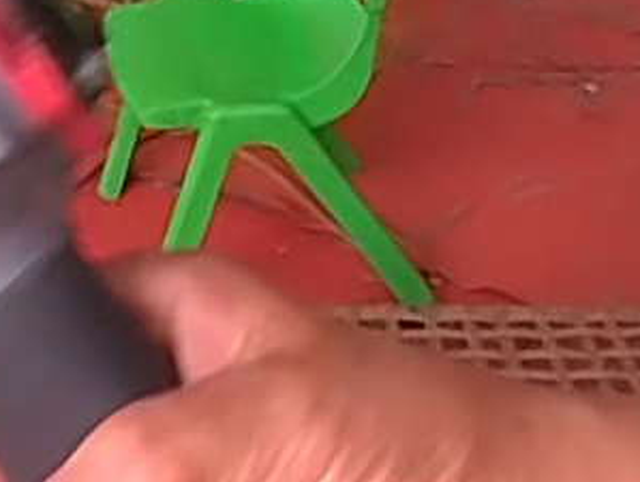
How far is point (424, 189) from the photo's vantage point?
1.99 metres

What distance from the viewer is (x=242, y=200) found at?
1898 millimetres

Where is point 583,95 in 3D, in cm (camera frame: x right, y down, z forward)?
(44.1, -24.4, 226.6)

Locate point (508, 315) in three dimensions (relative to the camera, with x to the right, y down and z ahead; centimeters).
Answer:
(20.0, 7.9, 143.8)

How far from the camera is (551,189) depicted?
207.3 cm

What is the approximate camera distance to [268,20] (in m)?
1.74

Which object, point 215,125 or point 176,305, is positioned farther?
point 215,125

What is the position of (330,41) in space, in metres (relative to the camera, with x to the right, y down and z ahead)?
(0.014, -0.260, 1.775)

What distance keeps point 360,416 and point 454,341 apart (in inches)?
45.98

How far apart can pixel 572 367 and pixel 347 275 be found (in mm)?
448

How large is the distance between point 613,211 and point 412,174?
346 mm

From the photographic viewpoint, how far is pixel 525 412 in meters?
0.30

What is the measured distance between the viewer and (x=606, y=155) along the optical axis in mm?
2136

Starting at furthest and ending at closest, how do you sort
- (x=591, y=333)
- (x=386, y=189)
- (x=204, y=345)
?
(x=386, y=189) → (x=591, y=333) → (x=204, y=345)

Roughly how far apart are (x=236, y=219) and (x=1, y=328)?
61.93 inches

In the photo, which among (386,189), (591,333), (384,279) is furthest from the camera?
(386,189)

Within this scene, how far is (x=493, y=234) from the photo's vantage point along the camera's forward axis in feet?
6.63

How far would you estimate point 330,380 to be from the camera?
0.869 feet

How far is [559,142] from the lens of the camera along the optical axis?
2113 mm

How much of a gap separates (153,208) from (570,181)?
0.66 metres

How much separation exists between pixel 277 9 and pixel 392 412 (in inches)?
60.18

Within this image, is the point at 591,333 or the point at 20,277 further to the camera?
the point at 591,333

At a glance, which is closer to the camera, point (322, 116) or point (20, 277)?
point (20, 277)
